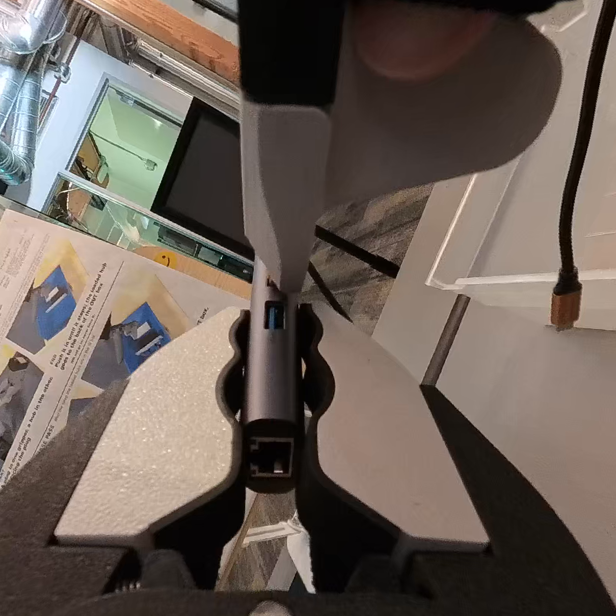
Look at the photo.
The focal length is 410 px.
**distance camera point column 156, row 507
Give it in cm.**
Close to 6.2 centimeters.

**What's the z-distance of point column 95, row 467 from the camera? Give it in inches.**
2.7 inches, roughly.

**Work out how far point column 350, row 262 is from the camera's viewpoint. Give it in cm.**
Somewhere near 309.3 centimeters.

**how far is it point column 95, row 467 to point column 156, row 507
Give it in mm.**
About 15 millimeters, straight-line.

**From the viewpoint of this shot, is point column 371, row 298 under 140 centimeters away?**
Nope.

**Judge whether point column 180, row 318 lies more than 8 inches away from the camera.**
Yep.

